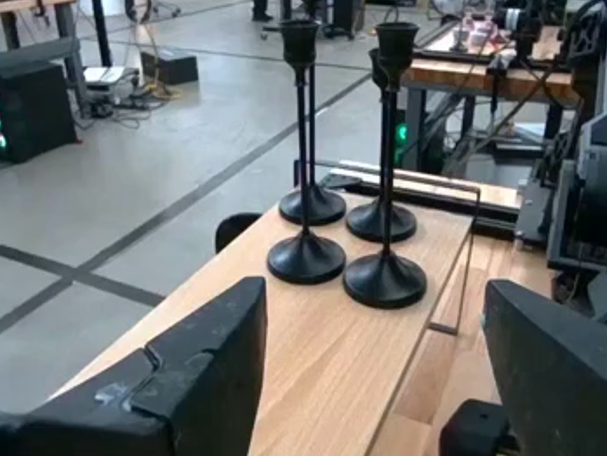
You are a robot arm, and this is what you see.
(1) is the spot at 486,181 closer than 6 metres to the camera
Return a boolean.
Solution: true
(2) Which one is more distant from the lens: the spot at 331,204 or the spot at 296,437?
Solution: the spot at 331,204
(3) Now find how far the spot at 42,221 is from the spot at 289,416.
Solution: ~2.70 metres
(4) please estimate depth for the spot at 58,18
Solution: ~3.76 metres
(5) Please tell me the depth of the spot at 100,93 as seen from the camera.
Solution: ~4.15 metres
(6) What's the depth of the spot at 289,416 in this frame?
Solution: ~0.35 metres
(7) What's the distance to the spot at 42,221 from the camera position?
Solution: ~2.74 metres
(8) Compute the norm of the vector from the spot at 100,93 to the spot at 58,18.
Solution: ~0.58 metres
